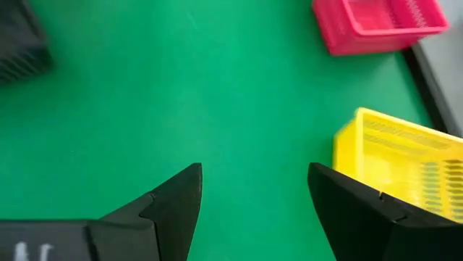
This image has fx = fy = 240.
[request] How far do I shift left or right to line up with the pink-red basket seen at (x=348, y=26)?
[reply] Right by 12.4 cm.
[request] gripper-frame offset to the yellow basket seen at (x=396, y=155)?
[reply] Right by 19.3 cm, down by 7.4 cm and forward by 16.5 cm.
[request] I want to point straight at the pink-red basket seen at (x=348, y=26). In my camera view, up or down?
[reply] Up.
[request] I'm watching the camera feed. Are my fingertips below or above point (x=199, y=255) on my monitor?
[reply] Above.
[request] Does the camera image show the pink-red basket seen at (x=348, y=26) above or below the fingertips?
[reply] Above.
